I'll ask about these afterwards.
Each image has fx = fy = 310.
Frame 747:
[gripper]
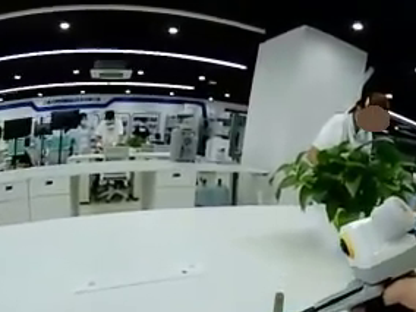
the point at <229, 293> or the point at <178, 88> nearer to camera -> the point at <229, 293>
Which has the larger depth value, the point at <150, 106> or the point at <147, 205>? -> the point at <150, 106>
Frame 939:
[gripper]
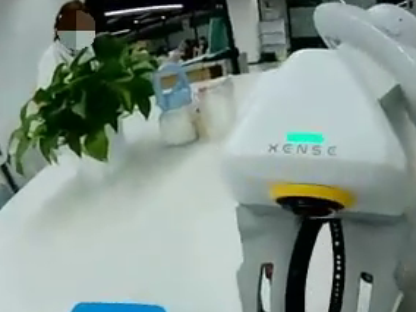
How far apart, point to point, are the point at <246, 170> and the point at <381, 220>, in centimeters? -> ~7cm
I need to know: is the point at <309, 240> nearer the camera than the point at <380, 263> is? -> no
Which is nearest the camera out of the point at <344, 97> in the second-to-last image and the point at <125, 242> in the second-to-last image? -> the point at <125, 242> in the second-to-last image
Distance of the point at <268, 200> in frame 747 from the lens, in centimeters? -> ~314cm
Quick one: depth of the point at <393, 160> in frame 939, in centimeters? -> ~7cm
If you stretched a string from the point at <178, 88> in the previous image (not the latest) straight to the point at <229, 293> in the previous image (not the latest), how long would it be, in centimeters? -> ~582cm
